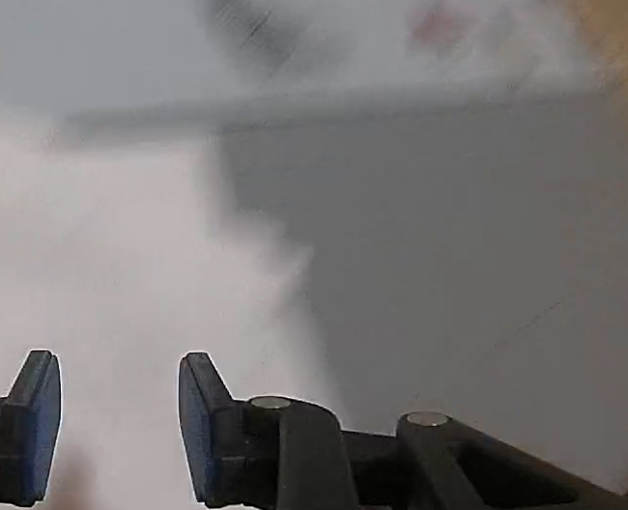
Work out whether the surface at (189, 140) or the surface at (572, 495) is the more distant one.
the surface at (189, 140)
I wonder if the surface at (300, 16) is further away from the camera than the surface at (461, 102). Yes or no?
no
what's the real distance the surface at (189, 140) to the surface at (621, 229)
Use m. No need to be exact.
approx. 0.58 metres
